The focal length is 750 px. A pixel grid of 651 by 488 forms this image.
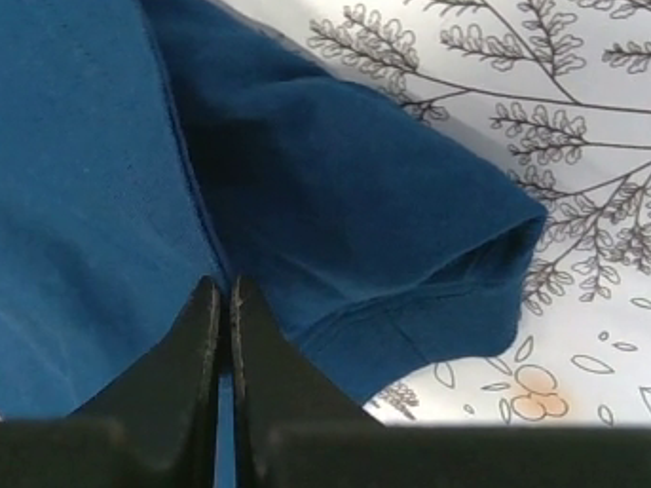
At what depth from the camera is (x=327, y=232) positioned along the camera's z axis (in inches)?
6.36

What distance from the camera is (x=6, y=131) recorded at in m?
0.18

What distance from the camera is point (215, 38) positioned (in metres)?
0.16

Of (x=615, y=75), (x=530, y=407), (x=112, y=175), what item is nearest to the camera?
(x=615, y=75)

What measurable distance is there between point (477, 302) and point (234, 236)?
0.185ft

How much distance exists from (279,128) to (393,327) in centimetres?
5.9

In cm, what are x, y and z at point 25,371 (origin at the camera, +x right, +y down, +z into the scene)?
(-10.9, 4.7, 26.4)

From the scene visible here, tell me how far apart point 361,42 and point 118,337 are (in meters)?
0.10

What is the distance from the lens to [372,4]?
15.6cm

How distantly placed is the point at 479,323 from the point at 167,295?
0.07m

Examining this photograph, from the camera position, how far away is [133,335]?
0.20 metres

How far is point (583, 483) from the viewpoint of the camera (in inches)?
1.35

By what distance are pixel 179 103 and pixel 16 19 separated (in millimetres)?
46

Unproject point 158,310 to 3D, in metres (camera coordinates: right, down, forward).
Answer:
(-0.044, 0.017, 0.191)

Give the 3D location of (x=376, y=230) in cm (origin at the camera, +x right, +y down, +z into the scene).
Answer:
(1.0, -0.3, 15.7)

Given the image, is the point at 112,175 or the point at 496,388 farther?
the point at 496,388

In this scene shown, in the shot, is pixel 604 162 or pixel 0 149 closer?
pixel 604 162

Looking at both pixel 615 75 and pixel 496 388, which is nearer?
pixel 615 75

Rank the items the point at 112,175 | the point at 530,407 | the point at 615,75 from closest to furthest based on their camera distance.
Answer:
1. the point at 615,75
2. the point at 112,175
3. the point at 530,407

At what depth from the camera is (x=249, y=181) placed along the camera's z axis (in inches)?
6.51

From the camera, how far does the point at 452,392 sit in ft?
0.67

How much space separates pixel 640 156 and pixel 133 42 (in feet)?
0.35

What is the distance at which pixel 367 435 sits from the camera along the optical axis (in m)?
0.04
